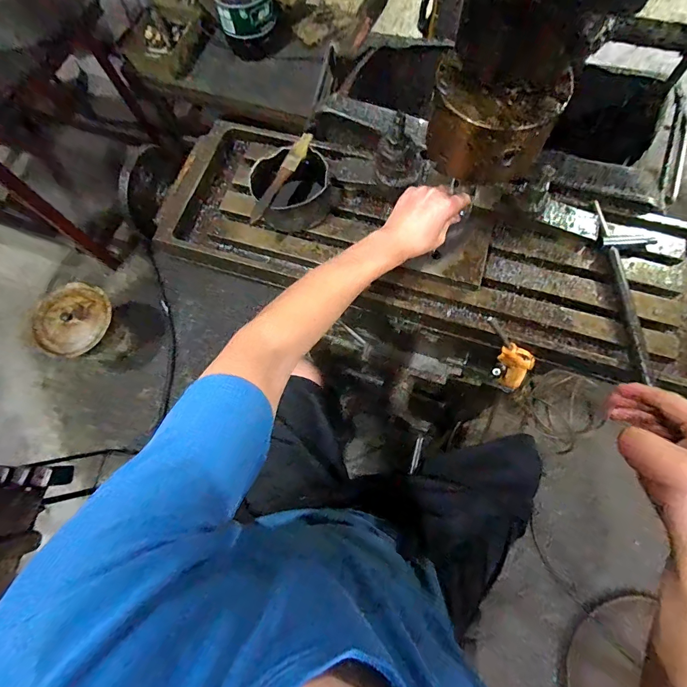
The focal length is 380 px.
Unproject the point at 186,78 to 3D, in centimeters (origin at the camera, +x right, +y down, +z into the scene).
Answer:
(-53.7, -90.6, 128.4)

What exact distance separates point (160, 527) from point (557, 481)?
134.9 centimetres

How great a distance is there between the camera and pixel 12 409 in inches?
55.61

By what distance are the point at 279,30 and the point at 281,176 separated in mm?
1064

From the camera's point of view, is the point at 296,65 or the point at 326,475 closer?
the point at 326,475

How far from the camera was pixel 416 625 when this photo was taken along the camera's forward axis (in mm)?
318

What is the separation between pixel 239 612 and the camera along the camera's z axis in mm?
211

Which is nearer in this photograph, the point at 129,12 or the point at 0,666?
the point at 0,666

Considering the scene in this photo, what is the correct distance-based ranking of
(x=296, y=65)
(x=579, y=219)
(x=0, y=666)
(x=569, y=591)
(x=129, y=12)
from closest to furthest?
(x=0, y=666) < (x=579, y=219) < (x=569, y=591) < (x=296, y=65) < (x=129, y=12)

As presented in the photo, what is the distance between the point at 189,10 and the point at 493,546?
1835 mm

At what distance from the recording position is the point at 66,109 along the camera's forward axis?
1.774 meters

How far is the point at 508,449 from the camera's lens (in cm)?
64.8

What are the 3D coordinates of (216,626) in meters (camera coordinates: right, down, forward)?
(-0.066, 0.148, 0.197)

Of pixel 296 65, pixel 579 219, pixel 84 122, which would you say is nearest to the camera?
pixel 579 219

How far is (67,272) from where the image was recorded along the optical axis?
1.618 meters

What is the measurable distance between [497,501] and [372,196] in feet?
1.699

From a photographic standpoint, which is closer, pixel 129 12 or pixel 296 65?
pixel 296 65

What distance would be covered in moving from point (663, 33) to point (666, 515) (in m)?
0.363

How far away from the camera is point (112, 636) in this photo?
16.8cm

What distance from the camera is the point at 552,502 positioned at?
1232 millimetres

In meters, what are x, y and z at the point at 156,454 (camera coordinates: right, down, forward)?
(-0.120, 0.071, 0.241)

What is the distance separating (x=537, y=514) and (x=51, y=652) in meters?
1.396

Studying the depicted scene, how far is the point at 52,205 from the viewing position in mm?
1888
